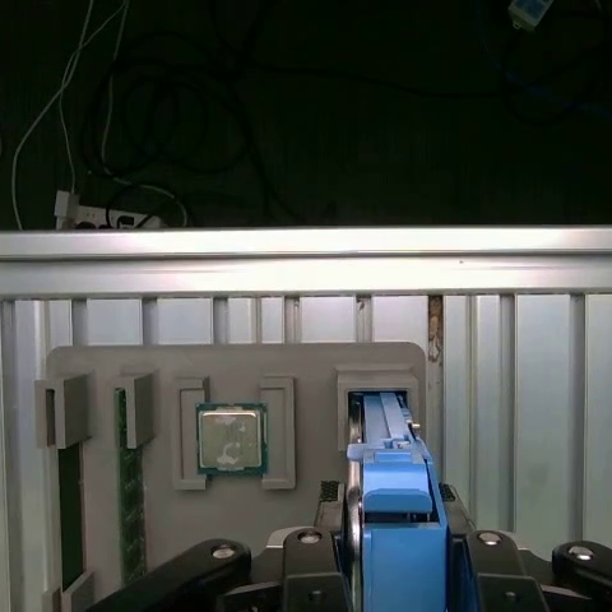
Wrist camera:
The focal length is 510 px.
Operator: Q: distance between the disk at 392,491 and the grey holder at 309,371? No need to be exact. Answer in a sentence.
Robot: In the real scene, the disk at 392,491 and the grey holder at 309,371 are separated by 6 inches, point to point.
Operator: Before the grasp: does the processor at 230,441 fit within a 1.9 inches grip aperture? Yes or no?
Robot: Yes.
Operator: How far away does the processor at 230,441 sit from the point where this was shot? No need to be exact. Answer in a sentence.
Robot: The processor at 230,441 sits 10 inches from the camera.
